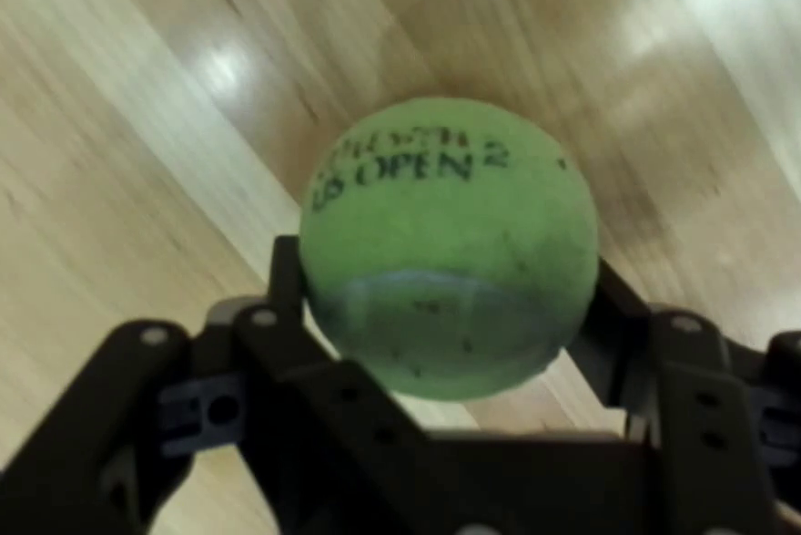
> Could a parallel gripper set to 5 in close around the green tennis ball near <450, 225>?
yes
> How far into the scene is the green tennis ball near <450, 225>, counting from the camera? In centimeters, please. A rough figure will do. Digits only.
12
